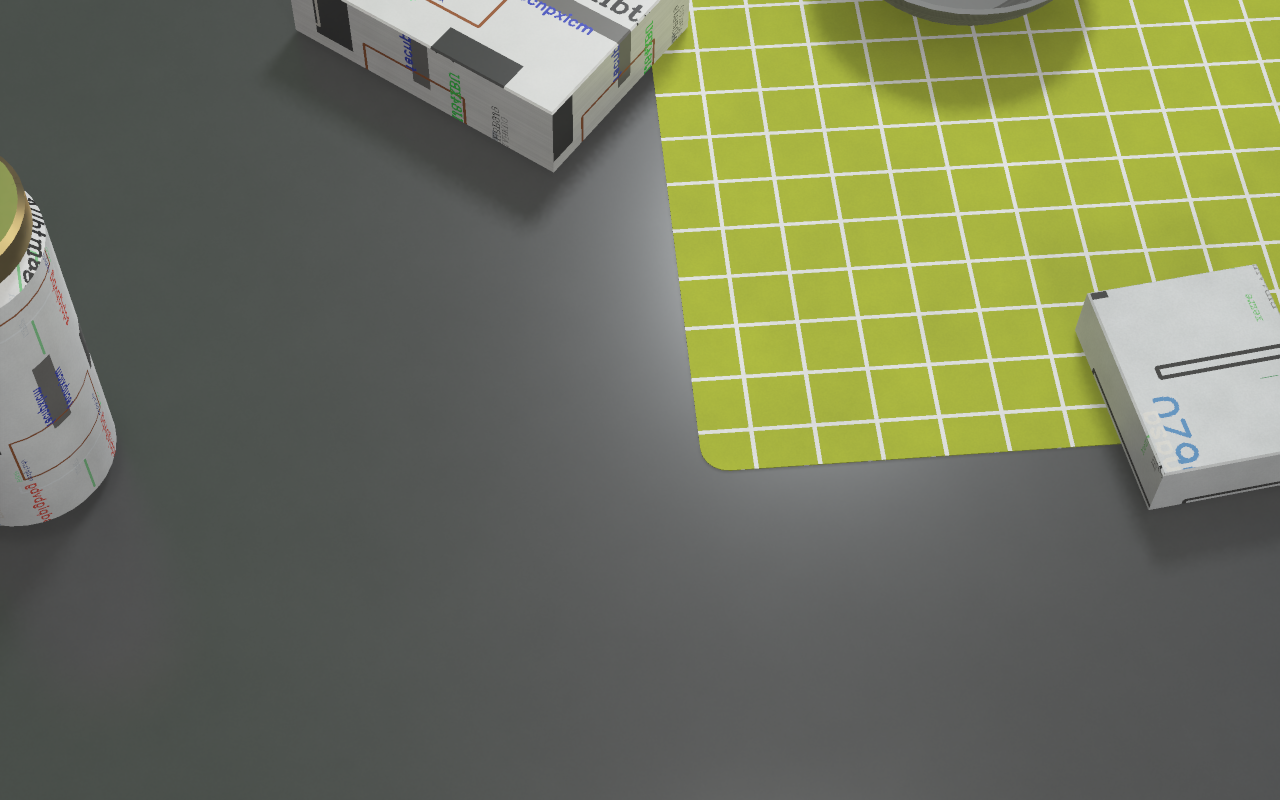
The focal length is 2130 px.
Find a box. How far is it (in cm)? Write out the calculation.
Position in the image: (1190, 381)
Opposite edges: (1169, 279), (1209, 498)
Size in pixels = sqrt((1209 - 1169)^2 + (498 - 279)^2) = 223 px
True size ≈ 8.9 cm
Distance = focal length * true size / size in pixels = 2130 * 8.9 / 223 = 85.0 cm
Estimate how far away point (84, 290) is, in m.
0.853
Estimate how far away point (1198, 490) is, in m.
0.800
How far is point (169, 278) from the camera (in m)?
0.857
